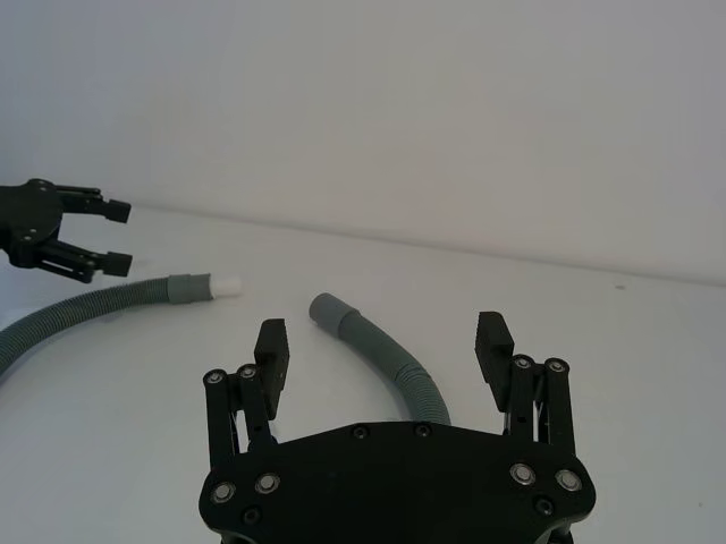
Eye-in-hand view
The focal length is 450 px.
Hey, which is nearer the camera, the plain cuff seen at (328, 311) or the spot at pixel (160, 86)?
=> Measured from the camera, the closer of the plain cuff seen at (328, 311) and the spot at pixel (160, 86) is the plain cuff seen at (328, 311).
Give the depth of the spot at pixel (208, 152) relative to the camera. Roughly is fine.
=> From where the picture was taken, the spot at pixel (208, 152) is about 52 cm away.
Estimate depth: the spot at pixel (103, 469). Roughly is fine.
=> The picture puts the spot at pixel (103, 469) at a depth of 24 cm.
Between the spot at pixel (152, 486) and the spot at pixel (136, 407), what's closest to the camera?
=> The spot at pixel (152, 486) and the spot at pixel (136, 407) differ in depth, and the closer of them is the spot at pixel (152, 486).
For the log: distance between the plain cuff seen at (328, 311) and the spot at pixel (136, 407)? Roughly is fine.
=> The estimated distance from the spot at pixel (136, 407) to the plain cuff seen at (328, 311) is 15 cm.
Distance between the spot at pixel (208, 152) and the spot at pixel (152, 486) please
Roughly is fine.
=> Going straight from the spot at pixel (208, 152) to the spot at pixel (152, 486) covers 39 cm.
The spot at pixel (304, 430) is less than 19 cm from camera, true? Answer yes or no.
=> no
From the viewpoint of this shot, is the spot at pixel (324, 402) under 50 cm away? Answer yes or no.
=> yes
